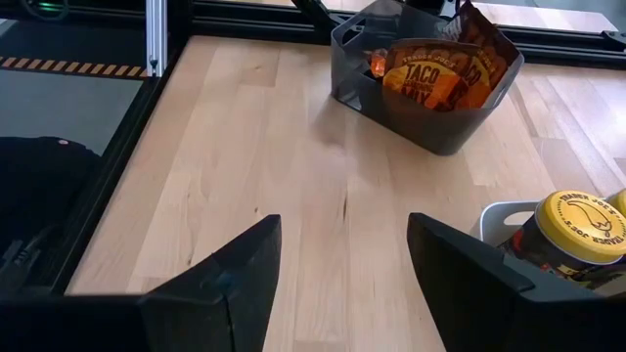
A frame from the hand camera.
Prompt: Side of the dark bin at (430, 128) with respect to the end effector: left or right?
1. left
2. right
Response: 2.

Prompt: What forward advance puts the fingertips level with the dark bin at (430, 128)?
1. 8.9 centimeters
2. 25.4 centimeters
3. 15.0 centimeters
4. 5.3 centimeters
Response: 2.

